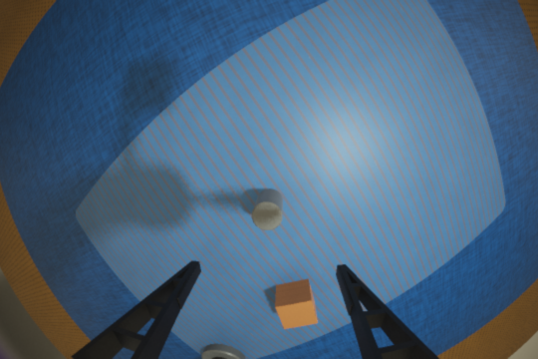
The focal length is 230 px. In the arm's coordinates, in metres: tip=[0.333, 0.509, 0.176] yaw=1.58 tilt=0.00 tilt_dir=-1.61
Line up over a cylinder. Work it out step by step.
Cylinder: at (268, 209)
Where the gripper would land: (274, 209)
Error right in the image ≈ -0.006 m
Error up in the image ≈ -0.001 m
Image right, in the arm's axes = (cos(yaw), sin(yaw)) = (cos(1.58), sin(1.58)) = (-0.009, 1.000)
Image up, in the arm's axes = (-sin(yaw), cos(yaw)) = (-1.000, -0.009)
Move = error right · image right + error up · image up = -0.006 · (-0.009, 1.000) + (-0.001) · (-1.000, -0.009) = (0.001, -0.006) m
New position = tip + move = (0.333, 0.509) + (0.001, -0.006) = (0.334, 0.503) m
Length of the move = √(0.001² + (-0.006)²) = 0.006 m
Lined up before moving (within 0.02 m)? 0.006 < 0.02, so yes
